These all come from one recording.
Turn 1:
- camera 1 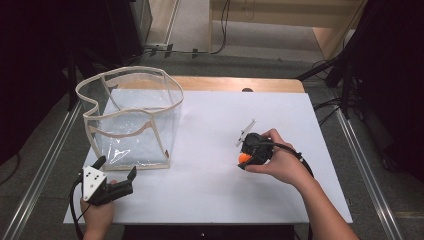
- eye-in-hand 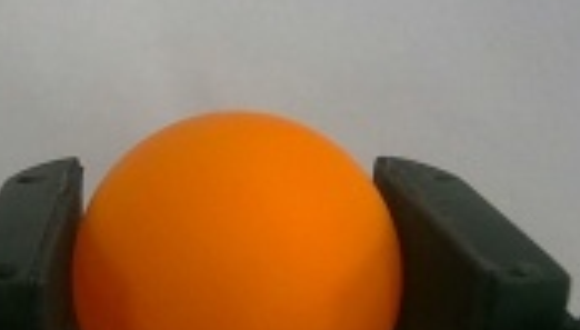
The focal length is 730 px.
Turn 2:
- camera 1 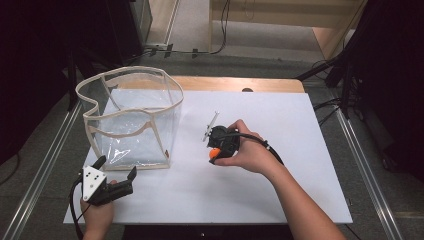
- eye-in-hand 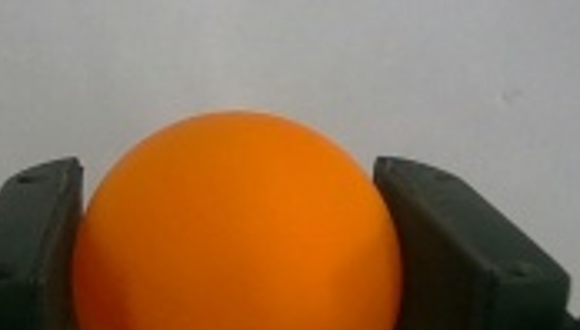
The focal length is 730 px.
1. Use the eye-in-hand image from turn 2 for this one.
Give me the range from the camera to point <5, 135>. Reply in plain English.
Point <5, 135> sits 6.3 in from the camera.
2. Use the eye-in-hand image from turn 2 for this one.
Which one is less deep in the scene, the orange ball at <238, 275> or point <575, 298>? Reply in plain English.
The orange ball at <238, 275> and point <575, 298> differ in depth, and the closer of them is the orange ball at <238, 275>.
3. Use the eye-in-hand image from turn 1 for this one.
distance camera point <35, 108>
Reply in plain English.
The z-distance from the camera to point <35, 108> is 5.7 in.
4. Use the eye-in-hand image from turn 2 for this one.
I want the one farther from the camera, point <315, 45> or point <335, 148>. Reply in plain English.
Comparing point <315, 45> with point <335, 148>, the object at greater depth is point <315, 45>.
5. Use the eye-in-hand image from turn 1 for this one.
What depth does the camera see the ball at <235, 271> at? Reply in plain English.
Looking through the camera, the ball at <235, 271> is about 3.3 in away.
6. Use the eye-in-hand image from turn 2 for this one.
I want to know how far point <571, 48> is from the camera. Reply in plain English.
Point <571, 48> sits 7.2 in from the camera.
